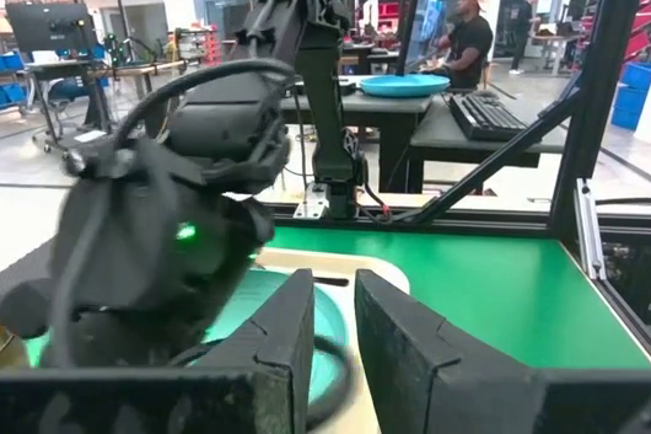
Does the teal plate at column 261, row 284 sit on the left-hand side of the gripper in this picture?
yes
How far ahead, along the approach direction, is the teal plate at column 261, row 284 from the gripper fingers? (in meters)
0.374 m from the fingertips.
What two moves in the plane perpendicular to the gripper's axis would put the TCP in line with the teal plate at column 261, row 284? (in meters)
It's 0.062 m to the left and 0.213 m down.
